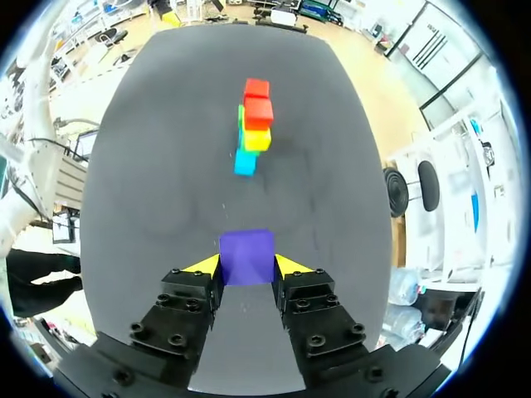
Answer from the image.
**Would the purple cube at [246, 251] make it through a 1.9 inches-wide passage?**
Yes.

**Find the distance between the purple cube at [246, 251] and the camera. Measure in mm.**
104 millimetres.

